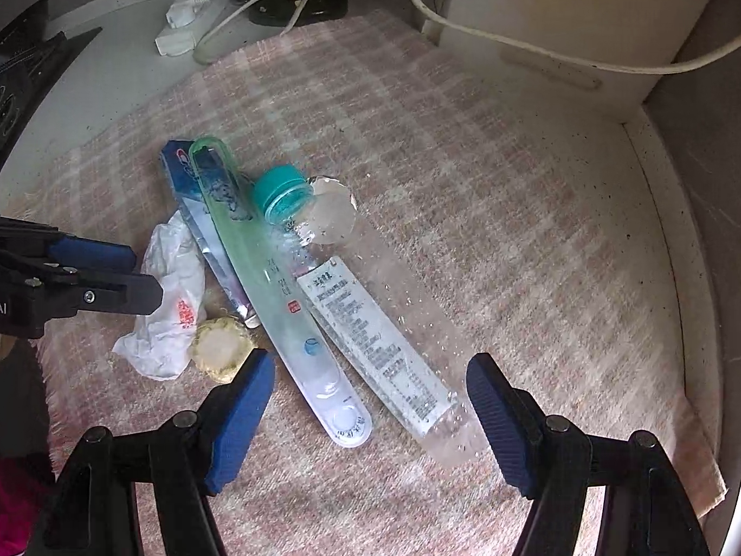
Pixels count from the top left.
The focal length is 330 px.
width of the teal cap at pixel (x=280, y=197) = 32 millimeters
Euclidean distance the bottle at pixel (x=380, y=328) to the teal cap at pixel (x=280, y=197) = 97 millimeters
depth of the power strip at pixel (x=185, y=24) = 281 millimeters
